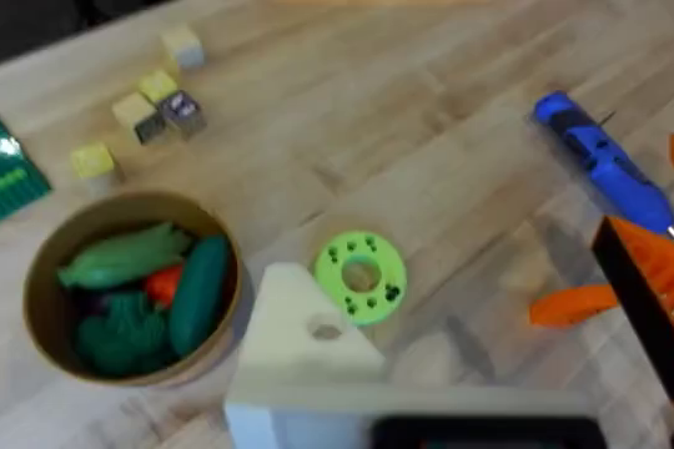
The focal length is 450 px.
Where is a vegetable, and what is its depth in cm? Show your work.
Pixel: (196, 299)
Edge pixels: (181, 356), (213, 236)
Size in pixels = √((213 − 181)² + (356 − 236)²) = 124 px
Physical size ≈ 8.6 cm
Depth = focal length × physical size ÷ size in pixels = 450 × 8.6 ÷ 124 = 31.2 cm
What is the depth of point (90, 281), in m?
0.322
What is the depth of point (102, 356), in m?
0.312
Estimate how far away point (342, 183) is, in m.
0.493
